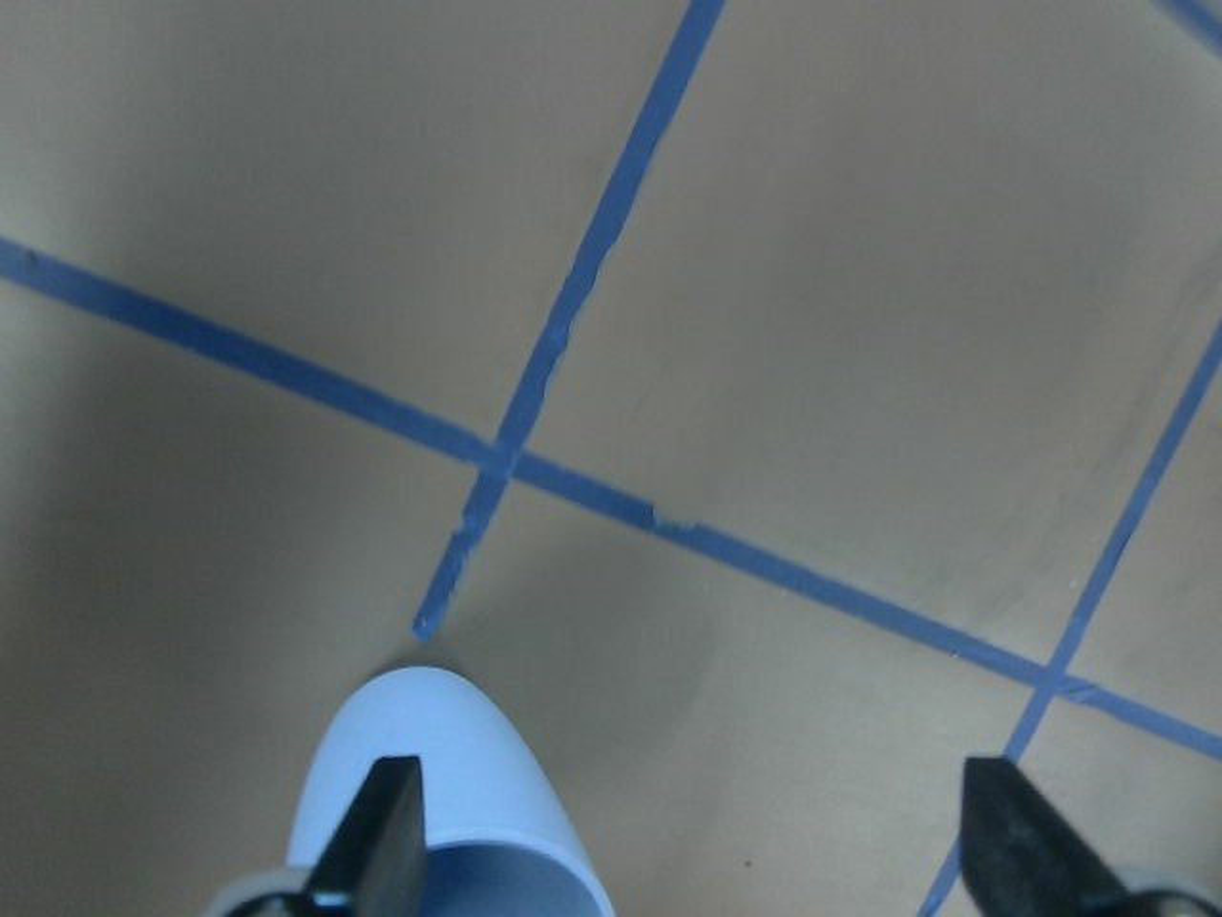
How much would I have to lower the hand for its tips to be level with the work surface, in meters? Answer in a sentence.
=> To bring its tips level with the work surface, the hand must descend 0.177 metres.
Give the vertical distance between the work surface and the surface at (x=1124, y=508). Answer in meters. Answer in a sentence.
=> Measured up from the work surface, the surface at (x=1124, y=508) is at 0.000 metres.
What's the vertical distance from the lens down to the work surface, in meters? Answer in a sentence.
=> The camera is 0.315 metres above the work surface.
